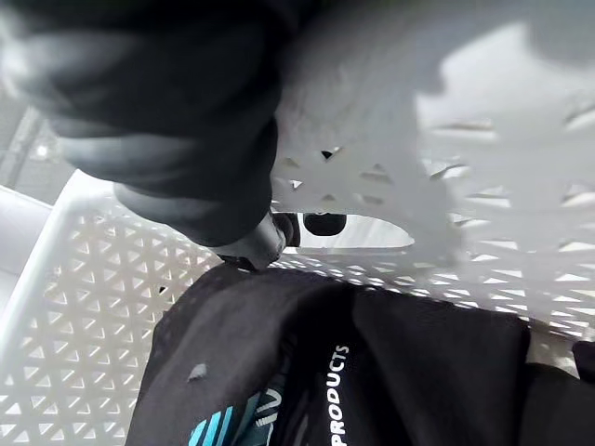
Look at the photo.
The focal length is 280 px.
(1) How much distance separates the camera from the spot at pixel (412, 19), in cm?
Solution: Its depth is about 3.5 cm.
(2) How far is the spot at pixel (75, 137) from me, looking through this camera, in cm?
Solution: 4.8 cm from the camera.
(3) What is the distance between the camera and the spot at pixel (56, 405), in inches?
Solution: Approximately 6.9 in.
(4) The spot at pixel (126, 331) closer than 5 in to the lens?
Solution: No
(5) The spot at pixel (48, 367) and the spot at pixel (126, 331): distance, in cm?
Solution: approx 4.7 cm
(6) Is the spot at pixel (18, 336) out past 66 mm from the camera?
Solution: Yes
